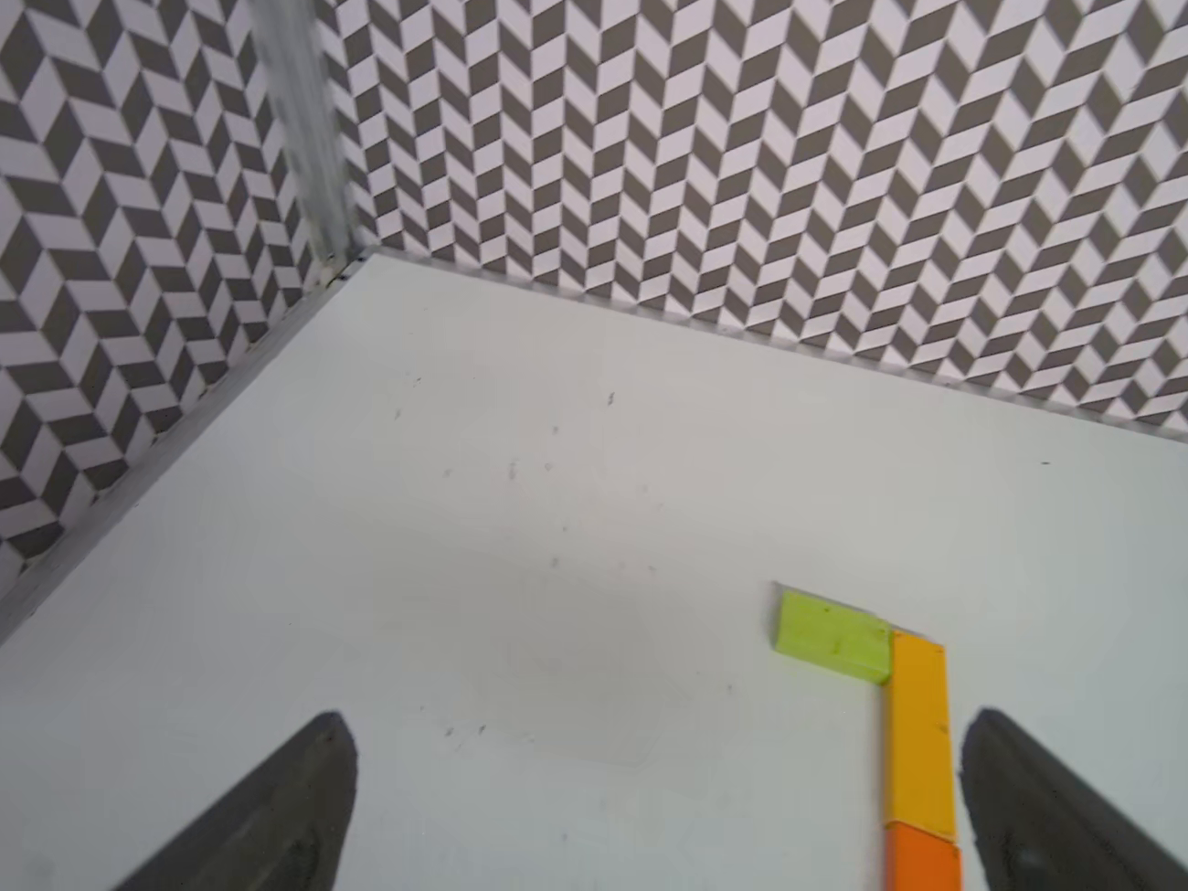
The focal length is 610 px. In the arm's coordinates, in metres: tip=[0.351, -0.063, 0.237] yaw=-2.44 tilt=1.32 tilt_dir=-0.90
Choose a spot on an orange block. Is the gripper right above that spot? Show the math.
Orange block: pixel (916, 851)
Spot straight below the gripper: below the picture
Offset right in the picture ≈ 0.158 m
Offset up in the picture ≈ 0.037 m
Picture right, in the arm's axes = (cos(yaw), sin(yaw)) = (cos(-2.44), sin(-2.44)) = (-0.764, -0.645)
Picture up, in the arm's axes = (-sin(yaw), cos(yaw)) = (0.645, -0.764)
Move = offset right × picture right + offset up × picture up = 0.158 × (-0.764, -0.645) + 0.037 × (0.645, -0.764) = (-0.097, -0.130) m
Goal = tip + move = (0.351, -0.063) + (-0.097, -0.130) = (0.254, -0.193) m
Distance to move = √((-0.097)² + (-0.130)²) = 0.162 m
Lined up (within 0.02 m)? 0.162 ≥ 0.02, so no
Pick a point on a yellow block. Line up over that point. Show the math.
Yellow block: pixel (921, 782)
Spot straight below the gripper: below the picture
Offset right in the picture ≈ 0.169 m
Offset up in the picture ≈ 0.062 m
Picture right, in the arm's axes = (cos(yaw), sin(yaw)) = (cos(-2.44), sin(-2.44)) = (-0.764, -0.645)
Picture up, in the arm's axes = (-sin(yaw), cos(yaw)) = (0.645, -0.764)
Move = offset right × picture right + offset up × picture up = 0.169 × (-0.764, -0.645) + 0.062 × (0.645, -0.764) = (-0.089, -0.156) m
Goal = tip + move = (0.351, -0.063) + (-0.089, -0.156) = (0.262, -0.219) m
Distance to move = √((-0.089)² + (-0.156)²) = 0.180 m
Lined up already (within 0.02 m)? 0.180 ≥ 0.02, so no
